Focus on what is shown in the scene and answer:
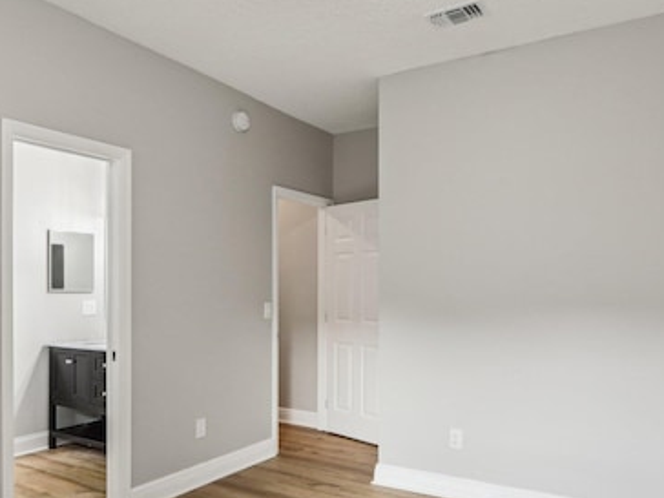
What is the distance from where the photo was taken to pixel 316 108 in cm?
456

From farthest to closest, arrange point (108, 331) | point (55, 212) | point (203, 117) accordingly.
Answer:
point (55, 212) → point (203, 117) → point (108, 331)

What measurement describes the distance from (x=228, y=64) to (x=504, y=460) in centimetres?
311

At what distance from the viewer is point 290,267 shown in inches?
215

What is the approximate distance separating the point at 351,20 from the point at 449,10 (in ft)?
1.78

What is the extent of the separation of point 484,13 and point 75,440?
425 cm

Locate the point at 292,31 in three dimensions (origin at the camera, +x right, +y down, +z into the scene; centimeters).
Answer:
(-23, -126, 322)

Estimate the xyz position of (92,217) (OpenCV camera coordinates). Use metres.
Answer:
(-2.21, -0.28, 5.02)

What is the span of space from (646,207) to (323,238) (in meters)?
2.86

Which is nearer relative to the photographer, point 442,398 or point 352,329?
point 442,398

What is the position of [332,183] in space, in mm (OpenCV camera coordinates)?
(10, -629, 5272)

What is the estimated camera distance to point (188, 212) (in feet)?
12.1

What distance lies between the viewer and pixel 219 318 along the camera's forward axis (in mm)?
3909

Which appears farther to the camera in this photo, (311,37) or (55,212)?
(55,212)

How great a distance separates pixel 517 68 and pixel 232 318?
8.47 feet

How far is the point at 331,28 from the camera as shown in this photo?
318 centimetres

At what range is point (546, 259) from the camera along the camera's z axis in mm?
3217

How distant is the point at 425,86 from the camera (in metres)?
3.70

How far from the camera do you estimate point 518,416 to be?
3224 millimetres

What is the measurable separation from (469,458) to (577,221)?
161cm

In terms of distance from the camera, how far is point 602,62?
10.2 ft

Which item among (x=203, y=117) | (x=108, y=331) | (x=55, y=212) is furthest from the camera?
(x=55, y=212)

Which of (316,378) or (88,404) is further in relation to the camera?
(316,378)
